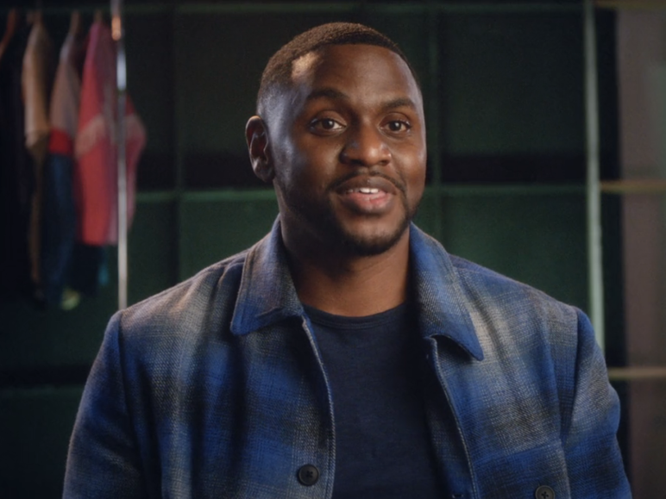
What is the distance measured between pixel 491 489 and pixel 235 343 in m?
0.38

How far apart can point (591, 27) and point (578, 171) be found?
534 mm

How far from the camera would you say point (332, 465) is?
1.09m

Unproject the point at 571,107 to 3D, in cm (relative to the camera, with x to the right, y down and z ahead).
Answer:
(91, -54, 339)

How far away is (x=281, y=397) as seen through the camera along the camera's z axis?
3.73 feet

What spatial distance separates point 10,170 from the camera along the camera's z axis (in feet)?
9.47

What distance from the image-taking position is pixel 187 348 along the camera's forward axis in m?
1.16

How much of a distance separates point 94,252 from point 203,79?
2.81ft

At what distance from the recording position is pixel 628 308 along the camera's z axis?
10.7 feet

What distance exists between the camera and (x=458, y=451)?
3.64 ft

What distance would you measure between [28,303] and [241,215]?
0.84m

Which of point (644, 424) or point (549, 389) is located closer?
point (549, 389)

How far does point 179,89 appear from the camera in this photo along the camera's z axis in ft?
11.2

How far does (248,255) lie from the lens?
1.29 m

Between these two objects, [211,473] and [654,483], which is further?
[654,483]

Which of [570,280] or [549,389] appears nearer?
[549,389]

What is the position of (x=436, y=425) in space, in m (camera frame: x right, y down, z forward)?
(0.13, 0.22, 1.12)

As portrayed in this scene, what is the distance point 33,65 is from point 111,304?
989 mm

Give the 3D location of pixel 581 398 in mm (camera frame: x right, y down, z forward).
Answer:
(327, 196, 1173)

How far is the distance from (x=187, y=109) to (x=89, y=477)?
2443 millimetres

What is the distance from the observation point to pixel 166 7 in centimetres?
341
